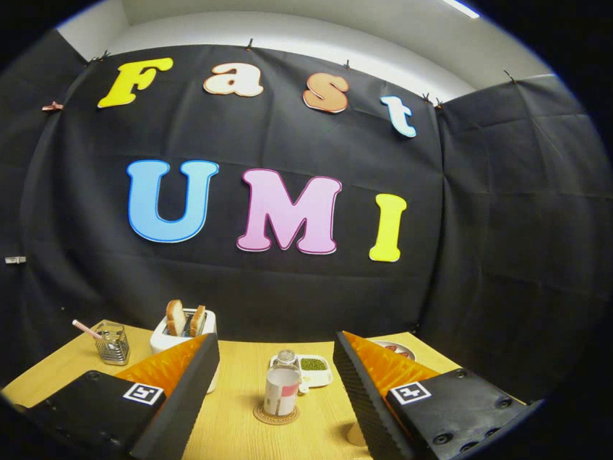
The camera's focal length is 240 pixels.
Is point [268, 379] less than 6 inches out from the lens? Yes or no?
no

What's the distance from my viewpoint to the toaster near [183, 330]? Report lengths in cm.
40.7 centimetres

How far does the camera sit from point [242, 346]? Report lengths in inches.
23.5 inches

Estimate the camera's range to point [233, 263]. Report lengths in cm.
71.6 centimetres

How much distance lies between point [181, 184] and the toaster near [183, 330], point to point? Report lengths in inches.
20.0 inches

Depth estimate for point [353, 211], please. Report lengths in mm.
867 millimetres

